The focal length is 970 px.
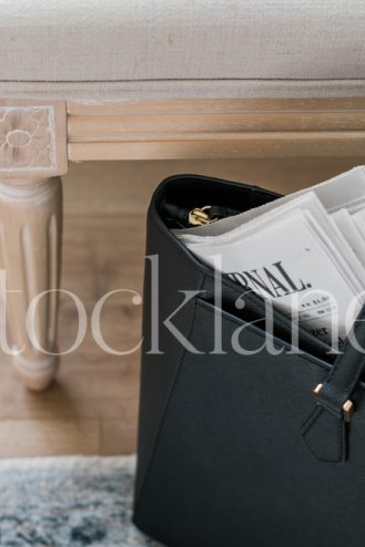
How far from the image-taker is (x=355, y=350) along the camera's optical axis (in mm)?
509

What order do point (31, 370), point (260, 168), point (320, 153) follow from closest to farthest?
point (320, 153), point (31, 370), point (260, 168)

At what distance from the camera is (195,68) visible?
0.58 m

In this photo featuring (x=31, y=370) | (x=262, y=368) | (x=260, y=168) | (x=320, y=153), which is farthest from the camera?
(x=260, y=168)

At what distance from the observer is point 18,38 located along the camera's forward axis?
1.82 feet

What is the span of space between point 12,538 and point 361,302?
1.20 feet

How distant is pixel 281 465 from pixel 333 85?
0.24m

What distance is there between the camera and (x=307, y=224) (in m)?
0.53

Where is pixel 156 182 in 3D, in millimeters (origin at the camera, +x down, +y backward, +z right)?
(-92, -983, -26)

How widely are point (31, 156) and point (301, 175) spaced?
1.46ft

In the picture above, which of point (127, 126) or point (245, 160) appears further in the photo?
point (245, 160)

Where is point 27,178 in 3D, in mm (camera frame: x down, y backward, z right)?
(-62, -634, -101)

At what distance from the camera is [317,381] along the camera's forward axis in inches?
21.1

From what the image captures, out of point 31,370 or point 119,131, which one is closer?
point 119,131

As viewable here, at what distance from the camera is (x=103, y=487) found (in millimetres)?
789

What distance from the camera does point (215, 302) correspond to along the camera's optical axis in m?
0.55

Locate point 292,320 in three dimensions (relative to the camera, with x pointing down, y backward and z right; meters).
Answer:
(0.03, -0.55, 0.06)

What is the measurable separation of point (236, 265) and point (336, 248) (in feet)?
0.19

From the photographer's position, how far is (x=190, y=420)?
63 cm

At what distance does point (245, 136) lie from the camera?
24.9 inches

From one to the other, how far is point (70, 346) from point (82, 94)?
34 centimetres

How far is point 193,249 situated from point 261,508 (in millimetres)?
197
